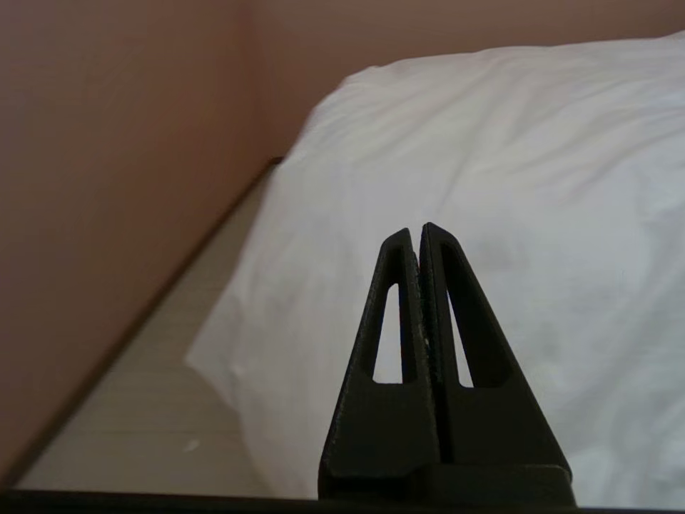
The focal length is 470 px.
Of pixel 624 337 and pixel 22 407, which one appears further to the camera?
pixel 22 407

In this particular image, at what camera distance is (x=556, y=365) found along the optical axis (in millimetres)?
391

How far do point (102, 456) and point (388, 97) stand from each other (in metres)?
0.985

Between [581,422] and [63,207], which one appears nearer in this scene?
[581,422]

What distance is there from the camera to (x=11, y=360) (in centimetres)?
106.1

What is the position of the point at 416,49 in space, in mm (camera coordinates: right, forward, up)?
(389, 2388, 1075)

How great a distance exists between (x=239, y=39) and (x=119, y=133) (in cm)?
109.5

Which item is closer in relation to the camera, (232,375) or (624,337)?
(624,337)

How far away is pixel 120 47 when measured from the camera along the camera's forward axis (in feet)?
4.734

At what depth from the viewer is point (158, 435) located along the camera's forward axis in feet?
3.577

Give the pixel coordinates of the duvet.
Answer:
[561,215]

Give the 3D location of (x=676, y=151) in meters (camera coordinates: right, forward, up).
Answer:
(0.401, 0.525, 0.127)

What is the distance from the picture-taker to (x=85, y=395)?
1.241 metres

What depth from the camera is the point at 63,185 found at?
4.019ft

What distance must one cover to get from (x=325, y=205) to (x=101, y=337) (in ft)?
3.531

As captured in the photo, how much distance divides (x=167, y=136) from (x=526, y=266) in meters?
1.540

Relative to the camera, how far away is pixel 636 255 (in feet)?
1.328

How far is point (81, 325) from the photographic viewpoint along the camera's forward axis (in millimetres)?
1266
